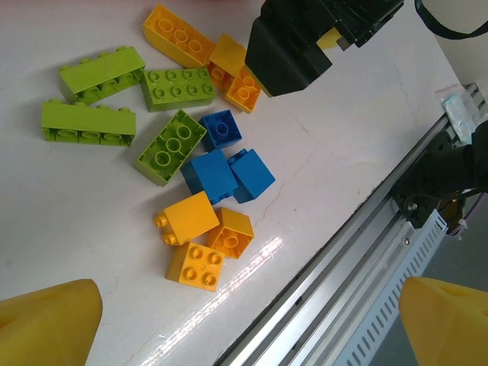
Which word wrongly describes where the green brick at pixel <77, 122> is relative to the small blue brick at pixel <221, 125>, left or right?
right

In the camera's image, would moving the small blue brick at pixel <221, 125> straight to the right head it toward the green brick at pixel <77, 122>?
no

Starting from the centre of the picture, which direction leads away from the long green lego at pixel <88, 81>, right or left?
right

